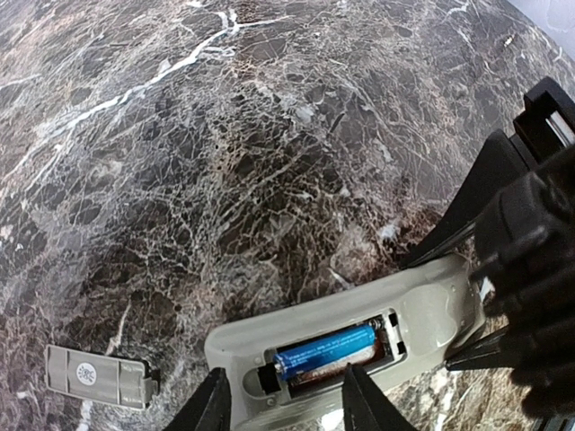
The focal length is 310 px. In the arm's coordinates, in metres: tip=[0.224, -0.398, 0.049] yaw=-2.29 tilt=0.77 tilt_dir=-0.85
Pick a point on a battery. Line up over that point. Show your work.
Battery: at (304, 358)
Going straight down, the gripper lands at: (284, 376)
Error right in the image ≈ 0.008 m
Error up in the image ≈ 0.007 m
Image right, in the arm's axes = (cos(yaw), sin(yaw)) = (cos(-2.29), sin(-2.29)) = (-0.659, -0.752)
Image up, in the arm's axes = (-sin(yaw), cos(yaw)) = (0.752, -0.659)
Move = error right × image right + error up × image up = 0.008 × (-0.659, -0.752) + 0.007 × (0.752, -0.659) = (0.000, -0.011) m
New position = tip + move = (0.224, -0.398) + (0.000, -0.011) = (0.224, -0.409) m
Distance to move = √(0.000² + (-0.011)²) = 0.011 m
Lined up before the move (within 0.02 m)? 0.011 < 0.02, so yes
